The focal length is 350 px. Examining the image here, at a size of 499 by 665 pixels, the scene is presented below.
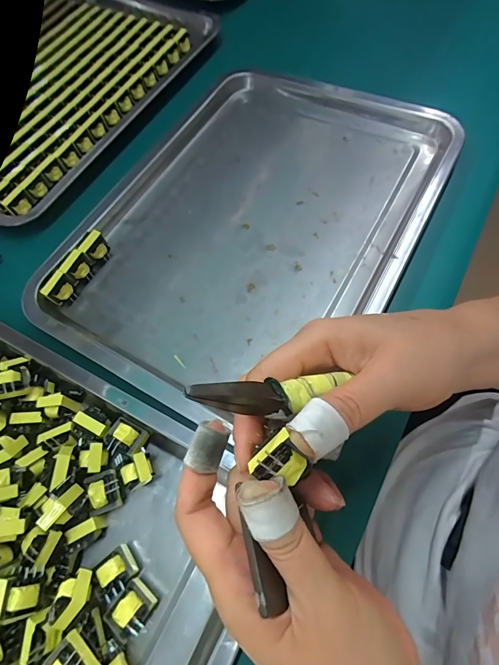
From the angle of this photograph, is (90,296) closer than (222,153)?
Yes

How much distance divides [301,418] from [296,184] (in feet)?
0.901

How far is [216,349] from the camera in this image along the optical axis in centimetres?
28.3

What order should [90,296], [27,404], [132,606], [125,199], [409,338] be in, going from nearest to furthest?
[409,338] < [132,606] < [27,404] < [90,296] < [125,199]

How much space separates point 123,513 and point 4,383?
12.1cm

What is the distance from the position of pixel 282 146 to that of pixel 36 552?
40.3 centimetres

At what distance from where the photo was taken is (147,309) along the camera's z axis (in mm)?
306

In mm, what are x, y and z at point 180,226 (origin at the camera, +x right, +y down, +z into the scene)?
(-68, -104, 342)

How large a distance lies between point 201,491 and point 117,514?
11.7 centimetres

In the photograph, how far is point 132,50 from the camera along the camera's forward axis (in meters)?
0.440

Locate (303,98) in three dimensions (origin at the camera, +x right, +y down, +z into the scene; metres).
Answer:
(0.062, -0.269, 0.400)

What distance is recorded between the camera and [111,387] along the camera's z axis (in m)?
0.255

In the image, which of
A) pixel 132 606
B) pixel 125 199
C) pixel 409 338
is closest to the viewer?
pixel 409 338

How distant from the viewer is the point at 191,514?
156mm

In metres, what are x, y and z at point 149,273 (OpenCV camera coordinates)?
(-0.092, -0.054, 0.321)

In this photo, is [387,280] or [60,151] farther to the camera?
[60,151]

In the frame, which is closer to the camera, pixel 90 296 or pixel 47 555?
pixel 47 555

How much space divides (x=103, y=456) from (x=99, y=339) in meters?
0.097

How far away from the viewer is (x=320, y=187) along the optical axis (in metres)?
0.345

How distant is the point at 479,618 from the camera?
0.601ft

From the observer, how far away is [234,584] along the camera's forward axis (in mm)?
141

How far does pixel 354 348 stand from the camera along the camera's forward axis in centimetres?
17.1

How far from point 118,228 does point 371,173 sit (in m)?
0.256
